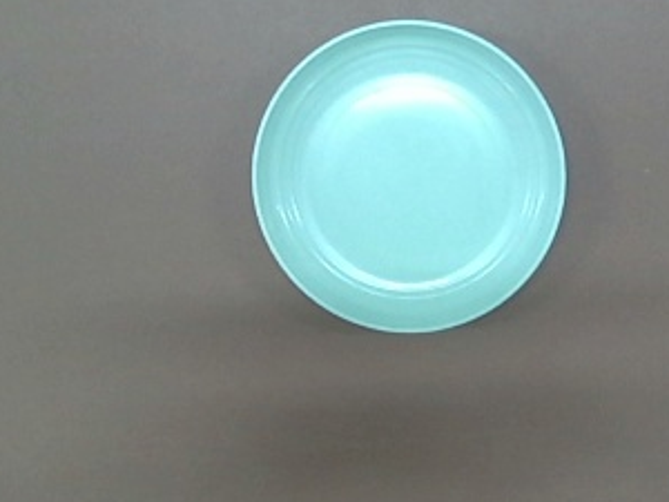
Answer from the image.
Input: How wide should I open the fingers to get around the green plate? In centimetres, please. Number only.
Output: 19.7
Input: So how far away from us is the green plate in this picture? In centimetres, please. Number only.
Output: 56.2
